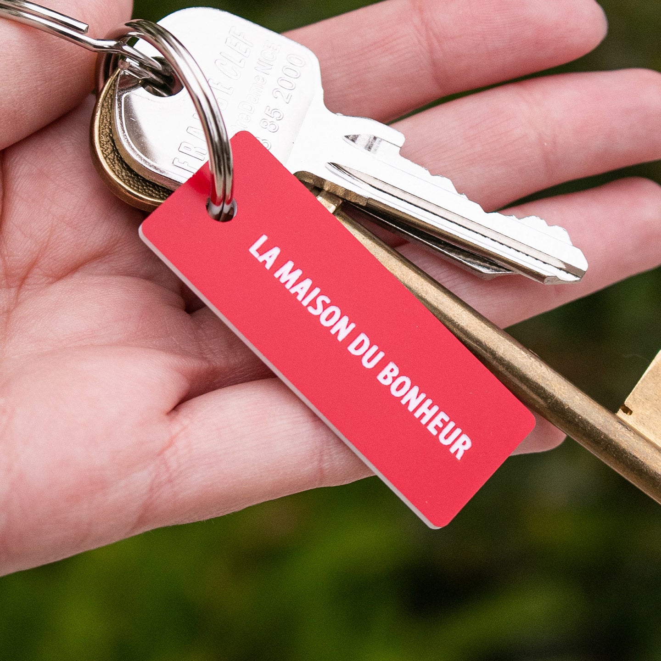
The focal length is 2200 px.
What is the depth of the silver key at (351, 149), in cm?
29.5
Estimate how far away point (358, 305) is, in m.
0.286
